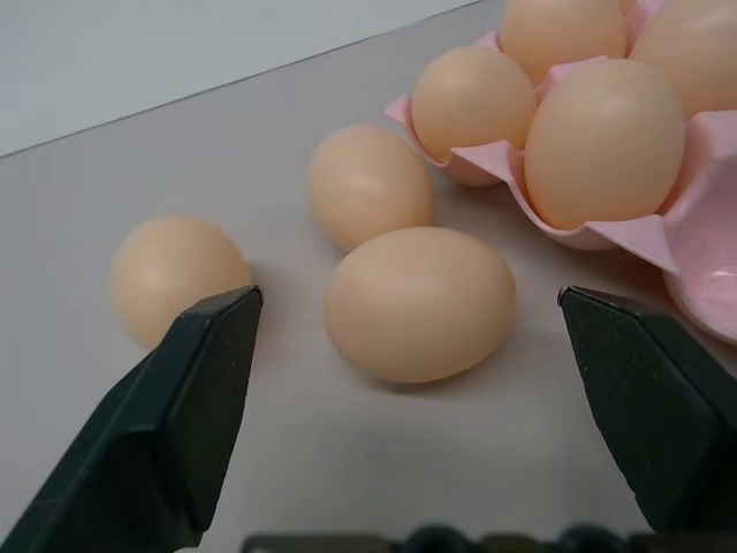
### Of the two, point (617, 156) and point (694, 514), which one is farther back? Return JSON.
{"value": "point (617, 156)"}

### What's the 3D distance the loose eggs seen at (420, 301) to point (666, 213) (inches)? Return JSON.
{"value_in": 2.7}

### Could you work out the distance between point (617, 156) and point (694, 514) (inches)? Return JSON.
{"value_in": 2.9}

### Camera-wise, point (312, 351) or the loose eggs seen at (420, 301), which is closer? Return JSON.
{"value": "loose eggs seen at (420, 301)"}

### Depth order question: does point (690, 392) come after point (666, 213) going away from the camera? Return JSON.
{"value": false}

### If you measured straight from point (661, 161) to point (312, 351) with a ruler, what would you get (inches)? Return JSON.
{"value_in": 3.9}

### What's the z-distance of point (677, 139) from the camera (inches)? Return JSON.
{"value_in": 4.2}

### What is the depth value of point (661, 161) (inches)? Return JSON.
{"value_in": 4.1}

